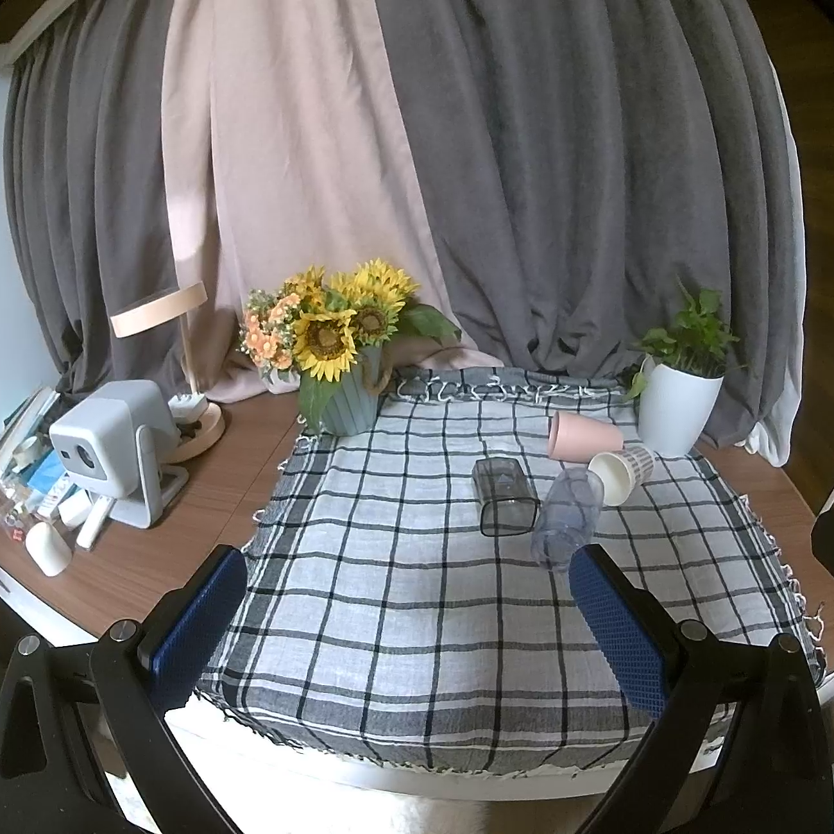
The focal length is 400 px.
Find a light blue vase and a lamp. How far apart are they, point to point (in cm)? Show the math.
Light blue vase: pixel (353, 409), depth ≈ 61.9 cm
Lamp: pixel (167, 305), depth ≈ 48.7 cm
Offset across the image ≈ 31.2 cm
Depth offset = 61.9 - 48.7 = 13.2 cm
Distance = sqrt(offset across the image^2 + depth offset^2) = sqrt(31.2^2 + 13.2^2) = 33.9 cm
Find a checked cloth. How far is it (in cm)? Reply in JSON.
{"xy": [396, 635], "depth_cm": 35.0}
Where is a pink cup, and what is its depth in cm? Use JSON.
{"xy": [577, 438], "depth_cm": 51.8}
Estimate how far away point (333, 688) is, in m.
0.303
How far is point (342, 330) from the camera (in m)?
0.471
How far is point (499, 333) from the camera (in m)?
0.715
